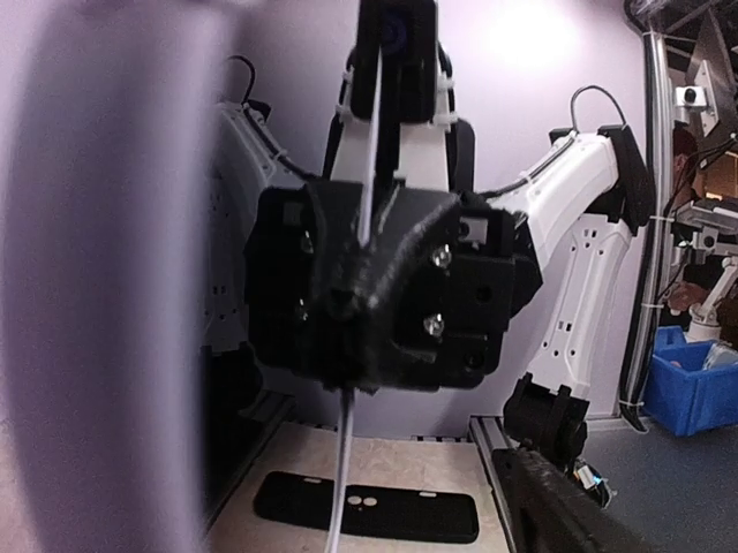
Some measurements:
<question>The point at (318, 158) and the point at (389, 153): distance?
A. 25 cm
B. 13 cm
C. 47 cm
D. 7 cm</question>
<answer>C</answer>
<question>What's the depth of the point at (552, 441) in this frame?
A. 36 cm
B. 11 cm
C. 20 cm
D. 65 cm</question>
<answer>A</answer>
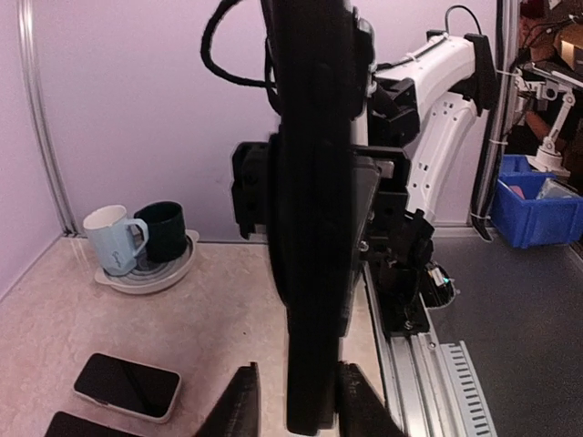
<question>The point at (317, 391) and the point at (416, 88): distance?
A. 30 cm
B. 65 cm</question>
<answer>A</answer>
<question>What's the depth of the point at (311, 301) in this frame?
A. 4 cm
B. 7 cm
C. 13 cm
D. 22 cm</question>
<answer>B</answer>
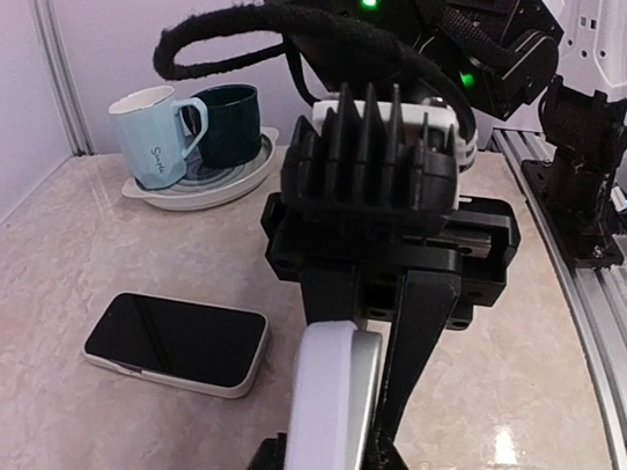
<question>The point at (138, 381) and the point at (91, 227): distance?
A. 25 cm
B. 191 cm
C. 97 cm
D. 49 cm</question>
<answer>A</answer>
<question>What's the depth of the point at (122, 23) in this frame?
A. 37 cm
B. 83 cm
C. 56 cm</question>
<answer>C</answer>
